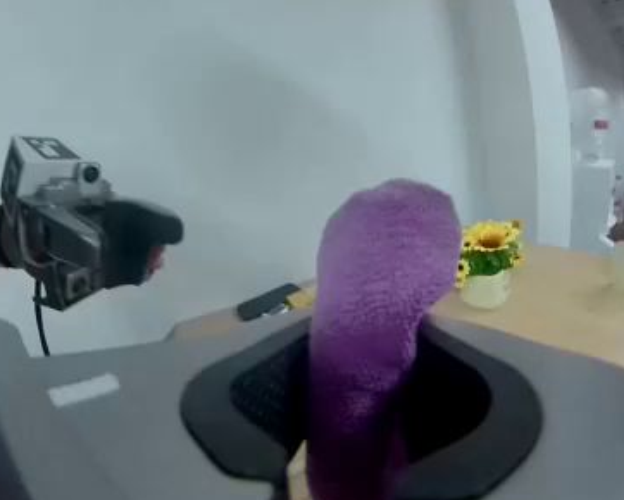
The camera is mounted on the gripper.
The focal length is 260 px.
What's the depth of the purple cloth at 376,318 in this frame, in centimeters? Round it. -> 8 cm
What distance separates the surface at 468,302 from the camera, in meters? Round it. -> 0.51 m
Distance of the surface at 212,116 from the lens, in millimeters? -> 597 mm
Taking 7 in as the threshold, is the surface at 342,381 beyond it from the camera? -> no
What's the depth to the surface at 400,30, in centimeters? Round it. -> 67 cm
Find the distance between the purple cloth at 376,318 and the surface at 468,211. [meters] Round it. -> 1.16 m
